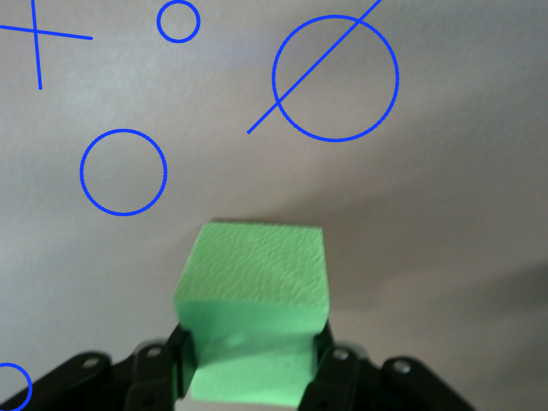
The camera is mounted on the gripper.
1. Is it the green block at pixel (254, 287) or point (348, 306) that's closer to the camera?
the green block at pixel (254, 287)
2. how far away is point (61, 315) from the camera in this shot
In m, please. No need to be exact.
0.21 m
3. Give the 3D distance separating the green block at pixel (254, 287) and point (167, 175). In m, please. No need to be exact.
0.08 m
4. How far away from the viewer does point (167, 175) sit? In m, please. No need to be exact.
0.17 m
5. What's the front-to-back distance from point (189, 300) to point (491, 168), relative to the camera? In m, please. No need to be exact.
0.03 m
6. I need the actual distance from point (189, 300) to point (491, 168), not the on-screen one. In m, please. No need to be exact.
0.15 m
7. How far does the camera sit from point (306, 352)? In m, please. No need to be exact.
0.13 m
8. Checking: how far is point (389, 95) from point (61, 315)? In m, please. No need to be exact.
0.23 m
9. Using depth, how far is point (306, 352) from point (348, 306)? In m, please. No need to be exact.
0.07 m
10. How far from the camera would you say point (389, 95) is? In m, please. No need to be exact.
0.15 m
